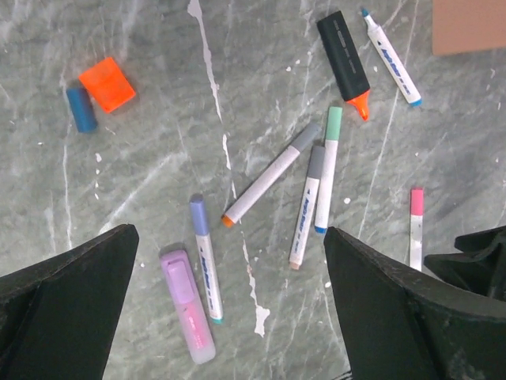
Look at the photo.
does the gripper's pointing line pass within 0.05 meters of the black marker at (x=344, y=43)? no
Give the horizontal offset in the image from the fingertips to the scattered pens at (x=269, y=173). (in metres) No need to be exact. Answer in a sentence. With respect to the gripper tips, the lateral displacement of the scattered pens at (x=269, y=173) is 0.03 meters to the right.
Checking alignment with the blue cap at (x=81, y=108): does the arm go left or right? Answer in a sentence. To center on the blue cap at (x=81, y=108), the arm must translate left.
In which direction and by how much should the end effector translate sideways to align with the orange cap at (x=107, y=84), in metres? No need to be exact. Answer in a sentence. The left-right offset of the orange cap at (x=107, y=84) with respect to the end effector is 0.09 meters to the left.
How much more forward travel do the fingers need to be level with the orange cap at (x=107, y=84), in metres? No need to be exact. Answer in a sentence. Ignoring sideways offset, the orange cap at (x=107, y=84) is ahead of the fingertips along the approach axis by 0.13 meters.
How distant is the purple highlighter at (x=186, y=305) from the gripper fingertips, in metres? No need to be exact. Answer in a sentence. The purple highlighter at (x=186, y=305) lies roughly 0.18 meters from the fingertips.
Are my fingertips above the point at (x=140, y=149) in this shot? No.
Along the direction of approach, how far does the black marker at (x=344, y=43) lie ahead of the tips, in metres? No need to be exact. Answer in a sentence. Counting only the direction the gripper points, the black marker at (x=344, y=43) is ahead of the jaw tips by 0.20 meters.
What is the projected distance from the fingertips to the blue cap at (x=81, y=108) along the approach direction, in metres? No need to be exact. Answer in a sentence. Along where the gripper points, the separation between its tips and the blue cap at (x=81, y=108) is 0.11 meters.
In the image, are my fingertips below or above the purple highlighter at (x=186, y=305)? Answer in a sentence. In the image, the fingertips are above the purple highlighter at (x=186, y=305).
